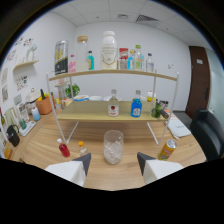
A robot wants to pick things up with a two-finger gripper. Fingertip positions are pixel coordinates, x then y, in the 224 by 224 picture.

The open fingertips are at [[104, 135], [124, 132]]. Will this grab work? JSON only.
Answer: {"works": false, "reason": "slips"}

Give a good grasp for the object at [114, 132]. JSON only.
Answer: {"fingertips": [[101, 142], [126, 142]]}

